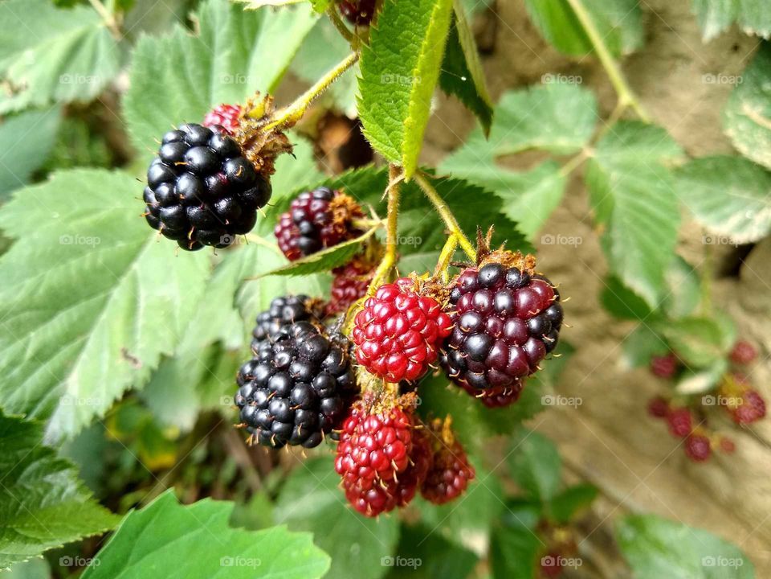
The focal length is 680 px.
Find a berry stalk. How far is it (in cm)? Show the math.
Position in the image: (446, 215)
Edge pixels: (417, 173), (475, 261)
Span in the image = √((475 - 417)² + (261 - 173)²) = 105 px
Real span ≈ 1.8 cm
Distance = focal length × real span / span in the image = 680 × 1.8 / 105 = 11.7 cm
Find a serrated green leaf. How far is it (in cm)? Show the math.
Position in the image: (636, 203)
Edge pixels: (628, 121), (652, 306)
Span in the image = √((652 - 628)² + (306 - 121)²) = 187 px
Real span ≈ 4.5 cm
Distance = focal length × real span / span in the image = 680 × 4.5 / 187 = 16.4 cm
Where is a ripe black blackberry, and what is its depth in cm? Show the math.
Position in the image: (500, 324)
Edge pixels: (476, 395), (524, 256)
Span in the image = √((524 - 476)² + (395 - 256)²) = 147 px
Real span ≈ 2.2 cm
Distance = focal length × real span / span in the image = 680 × 2.2 / 147 = 10.2 cm
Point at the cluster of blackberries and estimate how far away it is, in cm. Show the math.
Position in the image: (294, 378)
Edge pixels: (291, 444), (297, 297)
Span in the image = √((297 - 291)² + (444 - 297)²) = 147 px
Real span ≈ 2.4 cm
Distance = focal length × real span / span in the image = 680 × 2.4 / 147 = 11.1 cm
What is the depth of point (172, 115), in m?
0.161
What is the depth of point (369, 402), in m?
0.110
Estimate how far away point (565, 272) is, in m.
0.233
